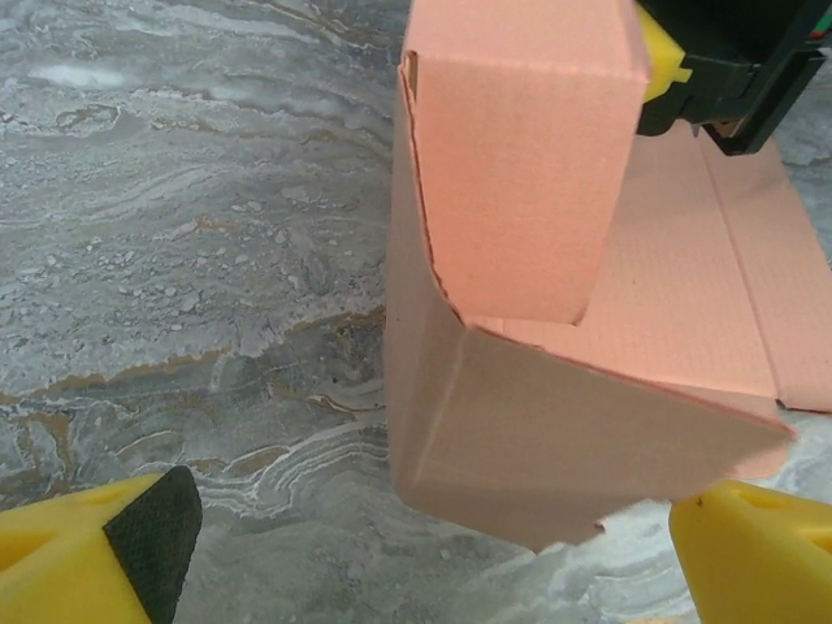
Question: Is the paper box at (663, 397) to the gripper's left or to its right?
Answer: Right.

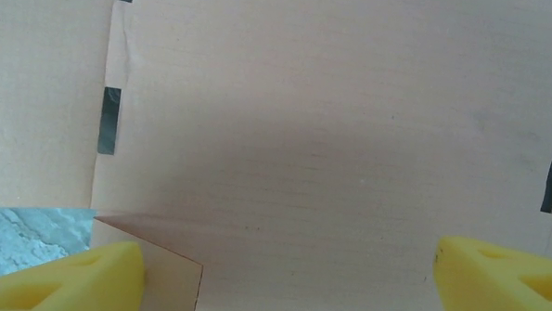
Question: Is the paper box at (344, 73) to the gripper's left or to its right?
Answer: Right.

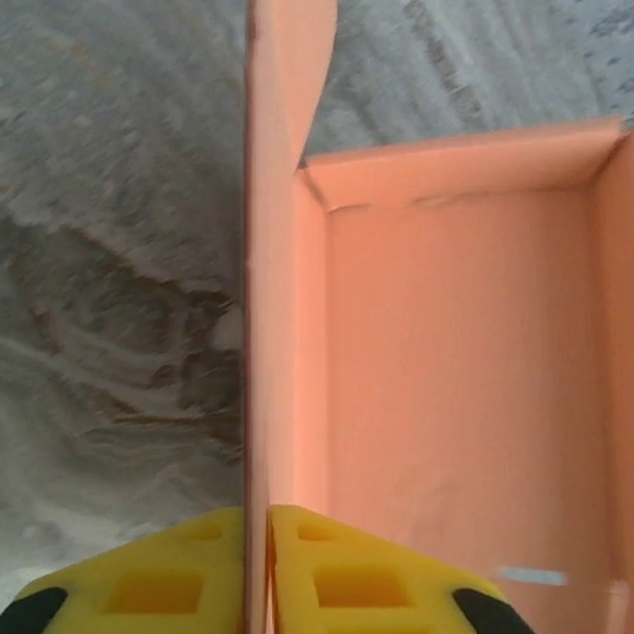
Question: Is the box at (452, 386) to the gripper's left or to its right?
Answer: Right.

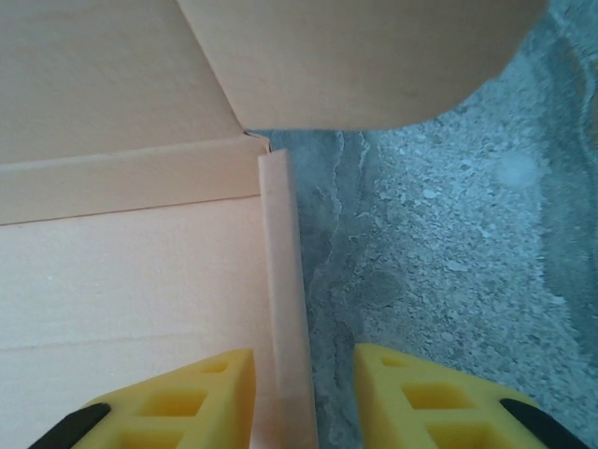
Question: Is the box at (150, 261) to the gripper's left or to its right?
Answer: Left.

